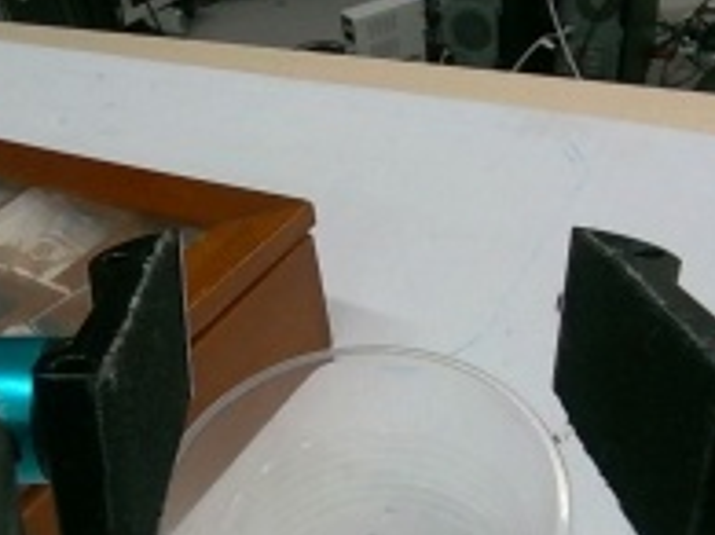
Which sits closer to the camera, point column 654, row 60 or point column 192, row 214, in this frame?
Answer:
Point column 192, row 214
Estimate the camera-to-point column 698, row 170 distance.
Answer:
364mm
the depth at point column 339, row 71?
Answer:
531mm
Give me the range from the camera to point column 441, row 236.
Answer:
347mm
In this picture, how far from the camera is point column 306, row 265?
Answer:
271mm
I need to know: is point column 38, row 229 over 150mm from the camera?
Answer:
Yes
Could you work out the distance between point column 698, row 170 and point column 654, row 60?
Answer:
1648mm
